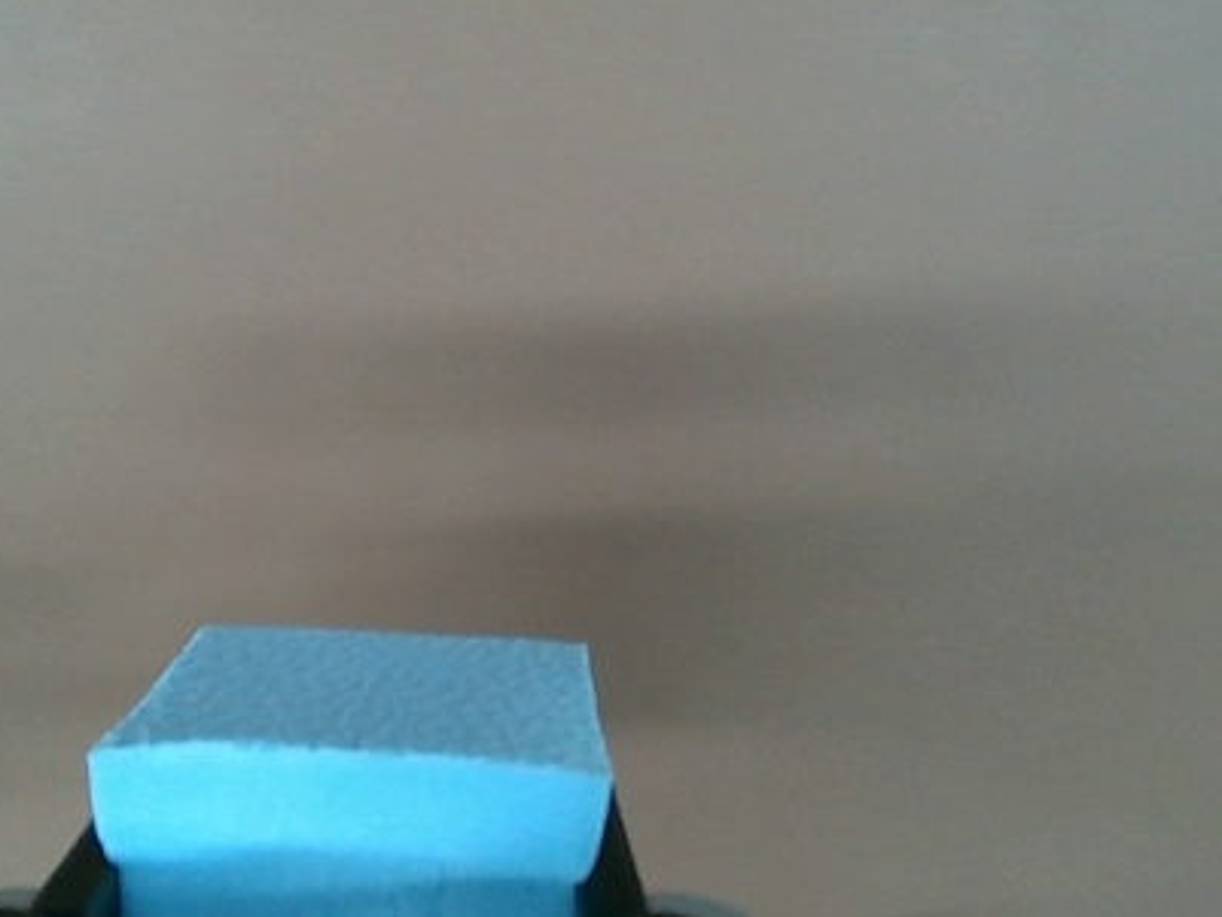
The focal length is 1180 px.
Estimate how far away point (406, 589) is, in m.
0.336
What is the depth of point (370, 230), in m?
0.315
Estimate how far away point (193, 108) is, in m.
0.304
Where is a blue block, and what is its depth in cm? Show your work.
Pixel: (351, 824)
Edges: (123, 878), (580, 878)
Apparent span = 580 - 123 = 457 px
Real span ≈ 4.9 cm
Depth = focal length * real span / apparent span = 1180 * 4.9 / 457 = 12.7 cm
